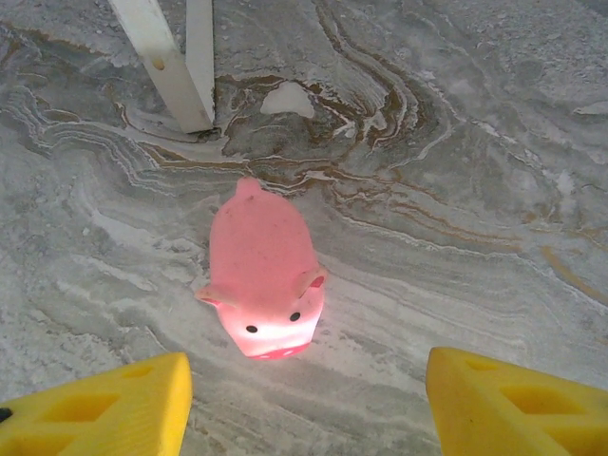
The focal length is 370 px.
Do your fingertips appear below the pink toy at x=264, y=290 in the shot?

Yes.

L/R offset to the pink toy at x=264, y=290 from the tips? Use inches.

Left 0.4 in.

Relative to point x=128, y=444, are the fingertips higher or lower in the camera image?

Higher.

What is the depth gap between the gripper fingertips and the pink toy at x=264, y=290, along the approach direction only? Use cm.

0.7 cm.

